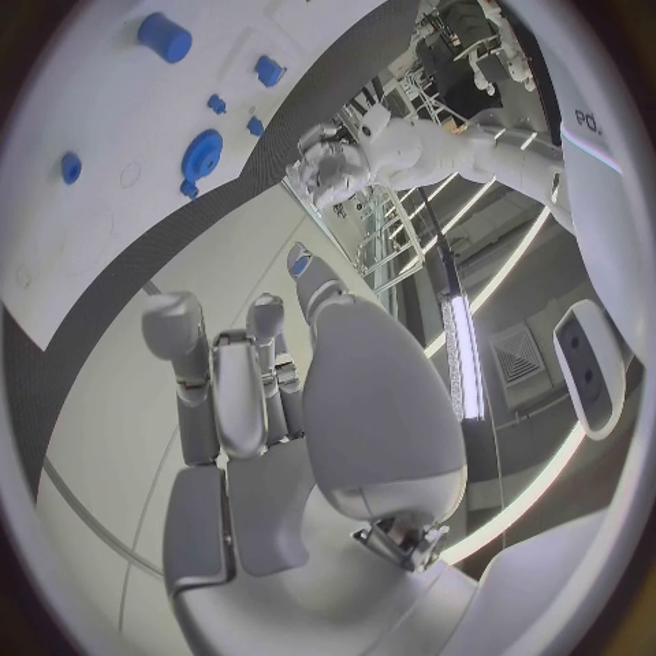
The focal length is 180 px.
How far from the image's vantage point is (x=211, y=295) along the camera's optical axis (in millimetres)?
1085

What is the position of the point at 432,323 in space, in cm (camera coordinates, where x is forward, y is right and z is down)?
(223.6, 149.6, -5.4)

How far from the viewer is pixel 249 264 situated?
1.232 meters

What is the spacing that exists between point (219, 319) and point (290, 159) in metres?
0.933

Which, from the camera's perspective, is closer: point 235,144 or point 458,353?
point 235,144

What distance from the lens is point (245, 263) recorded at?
1.213 m

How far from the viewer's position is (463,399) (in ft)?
1.620

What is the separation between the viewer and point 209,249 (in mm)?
1038

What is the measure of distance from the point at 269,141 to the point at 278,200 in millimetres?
1096

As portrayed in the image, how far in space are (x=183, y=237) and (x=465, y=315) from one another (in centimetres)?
85.7

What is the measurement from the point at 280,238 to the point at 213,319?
26.92 inches

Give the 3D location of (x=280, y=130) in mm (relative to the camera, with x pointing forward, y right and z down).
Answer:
(303, -87, -339)

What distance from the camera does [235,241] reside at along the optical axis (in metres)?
1.148

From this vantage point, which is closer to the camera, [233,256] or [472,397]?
[472,397]

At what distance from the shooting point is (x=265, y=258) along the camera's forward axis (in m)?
1.302

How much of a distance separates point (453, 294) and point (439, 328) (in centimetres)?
185.3

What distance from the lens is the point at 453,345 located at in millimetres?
573

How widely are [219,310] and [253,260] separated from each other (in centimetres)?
37.6

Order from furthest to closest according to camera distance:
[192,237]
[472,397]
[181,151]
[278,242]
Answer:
[278,242]
[472,397]
[192,237]
[181,151]

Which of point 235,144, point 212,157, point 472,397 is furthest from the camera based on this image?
point 472,397

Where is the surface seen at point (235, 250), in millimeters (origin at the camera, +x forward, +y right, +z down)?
(1158, -594, -429)

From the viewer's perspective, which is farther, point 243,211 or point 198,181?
point 243,211

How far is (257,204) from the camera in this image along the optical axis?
1194mm
